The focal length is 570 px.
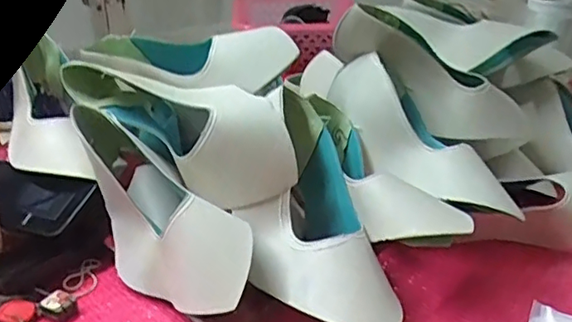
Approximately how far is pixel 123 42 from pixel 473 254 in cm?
47.0

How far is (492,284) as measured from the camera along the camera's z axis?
0.558 meters

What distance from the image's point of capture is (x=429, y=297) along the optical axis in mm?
541

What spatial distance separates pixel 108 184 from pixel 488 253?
39.5cm

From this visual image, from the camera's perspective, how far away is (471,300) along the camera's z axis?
53.5cm

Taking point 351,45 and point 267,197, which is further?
point 351,45

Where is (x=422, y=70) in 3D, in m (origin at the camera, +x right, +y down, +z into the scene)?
(0.163, -0.109, 0.687)

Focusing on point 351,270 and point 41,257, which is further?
point 41,257

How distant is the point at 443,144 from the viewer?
61.8 centimetres

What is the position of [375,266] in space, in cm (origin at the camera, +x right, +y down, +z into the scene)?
(7.8, 9.2, 50.2)

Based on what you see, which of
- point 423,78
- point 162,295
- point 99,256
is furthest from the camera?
point 423,78

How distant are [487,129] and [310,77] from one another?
30.0 centimetres

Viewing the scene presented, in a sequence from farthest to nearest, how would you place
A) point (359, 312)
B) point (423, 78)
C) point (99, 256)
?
point (423, 78), point (99, 256), point (359, 312)

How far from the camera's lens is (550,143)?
0.767 metres

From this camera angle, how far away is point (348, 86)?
0.659 m

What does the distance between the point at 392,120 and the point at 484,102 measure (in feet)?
0.417

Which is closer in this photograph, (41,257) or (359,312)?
(359,312)

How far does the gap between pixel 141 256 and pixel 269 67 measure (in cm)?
25.8

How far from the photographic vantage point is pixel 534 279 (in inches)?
22.52

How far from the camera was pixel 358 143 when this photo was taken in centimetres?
63.5

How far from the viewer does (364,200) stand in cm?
53.9

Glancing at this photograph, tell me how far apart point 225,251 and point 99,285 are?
0.158 m

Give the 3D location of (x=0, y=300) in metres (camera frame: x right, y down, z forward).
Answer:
(-0.254, 0.123, 0.511)
